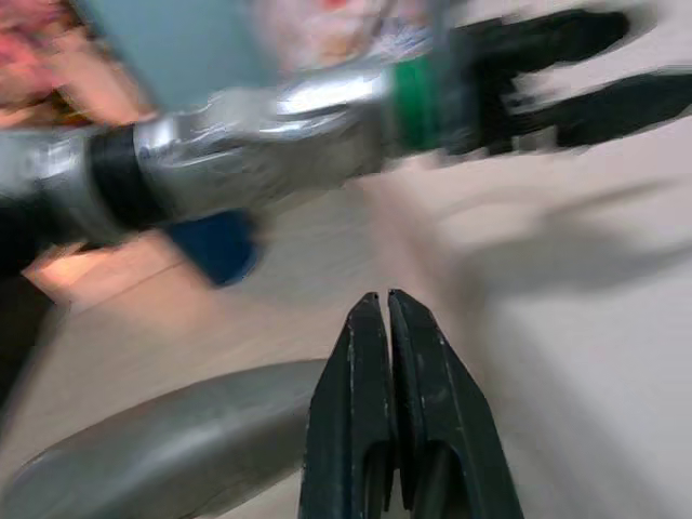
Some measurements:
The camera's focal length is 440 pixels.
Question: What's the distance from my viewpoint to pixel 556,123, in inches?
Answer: 7.5 in

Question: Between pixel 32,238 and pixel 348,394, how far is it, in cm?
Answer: 20.9 cm

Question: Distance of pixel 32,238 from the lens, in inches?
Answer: 8.3 in

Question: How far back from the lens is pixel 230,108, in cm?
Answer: 19.9 cm

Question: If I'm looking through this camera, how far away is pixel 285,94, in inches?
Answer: 7.8 in

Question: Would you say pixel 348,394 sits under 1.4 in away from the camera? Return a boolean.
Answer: false

